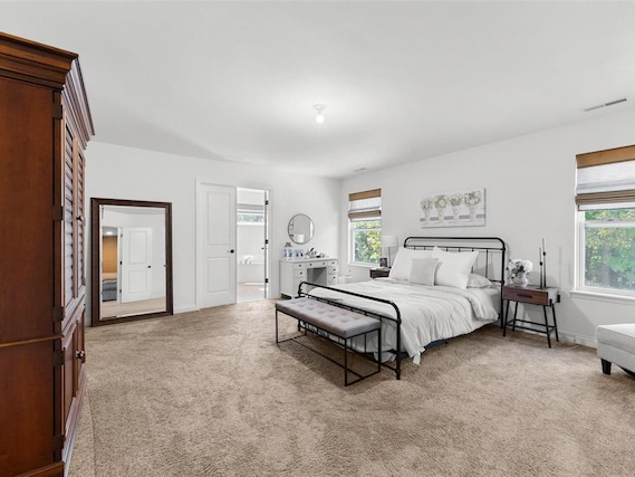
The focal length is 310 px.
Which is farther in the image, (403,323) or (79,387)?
(403,323)

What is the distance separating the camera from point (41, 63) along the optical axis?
4.80 feet

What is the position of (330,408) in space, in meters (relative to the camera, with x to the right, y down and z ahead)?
(0.10, 1.20, 2.23)

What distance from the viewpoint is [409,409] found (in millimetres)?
2189

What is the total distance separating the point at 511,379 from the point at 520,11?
2.70 m

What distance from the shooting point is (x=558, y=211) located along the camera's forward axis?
356 centimetres

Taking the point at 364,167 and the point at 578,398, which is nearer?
the point at 578,398

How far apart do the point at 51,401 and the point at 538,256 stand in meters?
4.59

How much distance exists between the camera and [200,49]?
88.1 inches

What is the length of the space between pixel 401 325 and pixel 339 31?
229 cm

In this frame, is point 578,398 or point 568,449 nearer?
point 568,449

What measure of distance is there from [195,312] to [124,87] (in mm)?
3397

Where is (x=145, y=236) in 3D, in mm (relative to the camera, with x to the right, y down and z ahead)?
(-2570, -33, 4867)

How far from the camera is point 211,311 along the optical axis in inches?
204

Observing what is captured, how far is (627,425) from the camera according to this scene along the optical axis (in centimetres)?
193

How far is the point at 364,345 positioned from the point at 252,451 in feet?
4.53

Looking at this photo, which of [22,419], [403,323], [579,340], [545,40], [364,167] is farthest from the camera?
[364,167]

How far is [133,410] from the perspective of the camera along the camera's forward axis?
7.52 ft

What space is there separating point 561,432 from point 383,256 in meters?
4.11

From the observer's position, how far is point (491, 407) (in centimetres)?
219

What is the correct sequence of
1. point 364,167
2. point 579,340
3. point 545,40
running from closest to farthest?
point 545,40, point 579,340, point 364,167

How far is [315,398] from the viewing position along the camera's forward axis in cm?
238

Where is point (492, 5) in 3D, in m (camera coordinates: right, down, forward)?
(0.99, -1.31, 1.72)
